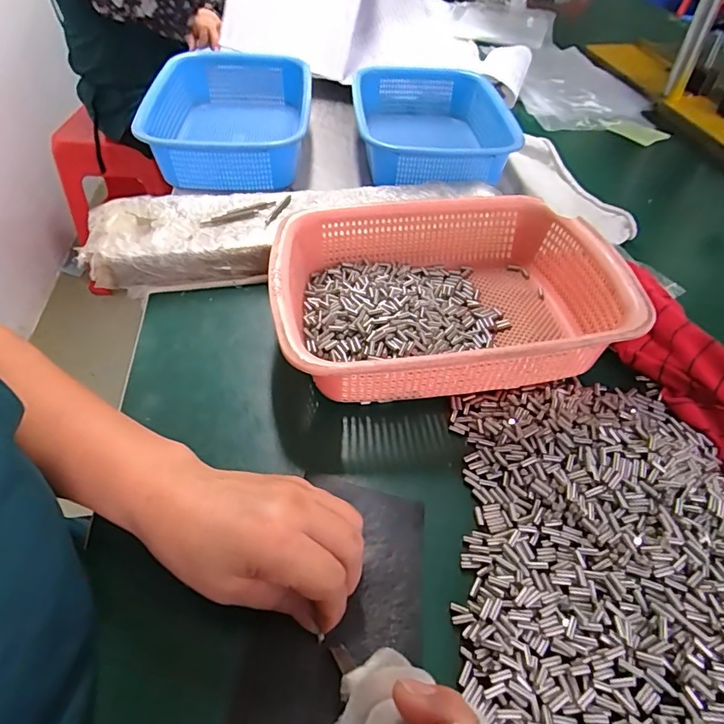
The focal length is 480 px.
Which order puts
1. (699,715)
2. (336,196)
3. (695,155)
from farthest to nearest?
(695,155) > (336,196) > (699,715)

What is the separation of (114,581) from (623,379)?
0.439 metres

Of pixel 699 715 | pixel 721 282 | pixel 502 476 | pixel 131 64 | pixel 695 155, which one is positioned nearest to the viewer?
pixel 699 715

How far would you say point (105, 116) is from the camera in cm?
115.0

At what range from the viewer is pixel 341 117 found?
76.9 cm

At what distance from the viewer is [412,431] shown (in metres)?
0.391

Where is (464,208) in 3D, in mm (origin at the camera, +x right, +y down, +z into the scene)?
(104, -156, 485)

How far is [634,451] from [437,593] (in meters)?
0.182

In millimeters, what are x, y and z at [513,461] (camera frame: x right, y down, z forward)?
(114, 75, 360)

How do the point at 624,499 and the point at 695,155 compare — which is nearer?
the point at 624,499

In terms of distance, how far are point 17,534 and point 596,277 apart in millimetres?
448

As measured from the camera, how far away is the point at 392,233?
495mm

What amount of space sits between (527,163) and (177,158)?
1.594 feet

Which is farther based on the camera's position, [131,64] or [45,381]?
[131,64]

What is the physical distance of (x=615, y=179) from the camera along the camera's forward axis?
0.783 m

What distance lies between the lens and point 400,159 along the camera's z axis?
0.576 metres

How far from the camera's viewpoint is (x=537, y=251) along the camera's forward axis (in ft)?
1.659

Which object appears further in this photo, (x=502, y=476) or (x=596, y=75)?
(x=596, y=75)

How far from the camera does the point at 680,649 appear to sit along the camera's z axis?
10.99 inches

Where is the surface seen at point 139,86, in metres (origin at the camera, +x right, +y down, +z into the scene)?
(-0.510, -0.630, 1.092)

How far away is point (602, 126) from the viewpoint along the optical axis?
0.812m

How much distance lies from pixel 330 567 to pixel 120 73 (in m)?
1.246

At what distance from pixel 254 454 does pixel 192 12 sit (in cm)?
81.1
